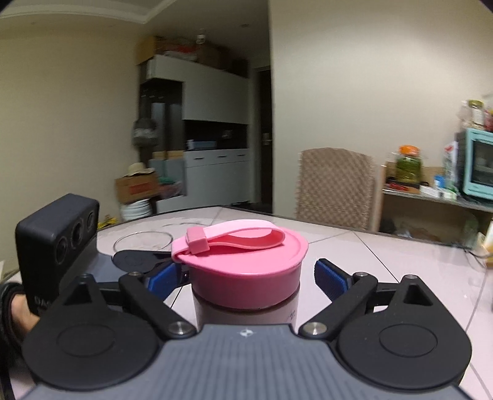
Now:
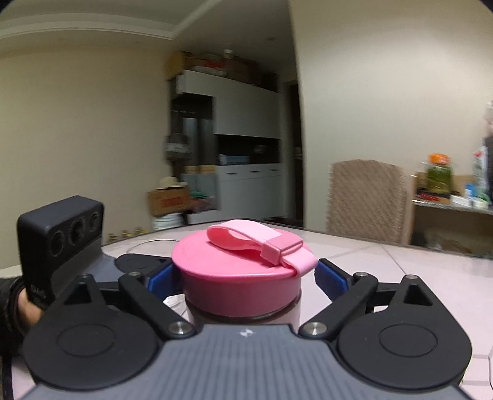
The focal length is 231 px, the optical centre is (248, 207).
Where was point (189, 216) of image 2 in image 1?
[157, 203]
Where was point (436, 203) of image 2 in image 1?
[405, 193]
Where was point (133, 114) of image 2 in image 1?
[102, 99]
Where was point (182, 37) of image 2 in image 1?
[156, 21]
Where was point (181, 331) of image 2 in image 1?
on the gripper
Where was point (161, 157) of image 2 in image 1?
[129, 142]
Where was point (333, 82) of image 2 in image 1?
[306, 72]
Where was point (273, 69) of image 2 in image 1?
[244, 55]
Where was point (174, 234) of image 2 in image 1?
[150, 224]
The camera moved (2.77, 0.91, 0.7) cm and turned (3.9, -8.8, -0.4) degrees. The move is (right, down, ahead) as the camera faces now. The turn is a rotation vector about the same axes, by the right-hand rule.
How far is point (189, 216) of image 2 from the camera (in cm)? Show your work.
In image 1: (157, 203)
Lens distortion: small
Corrected for the turn = (157, 203) rotated by (-3.9, 8.8, 0.4) degrees = (196, 218)
Disparity in x = 196 − 189 = 7 px, too small to triangulate
Depth ≈ 219.7 cm
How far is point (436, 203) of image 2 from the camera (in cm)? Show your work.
In image 1: (405, 193)
Lens distortion: too large to triangulate
Depth ≈ 65.5 cm
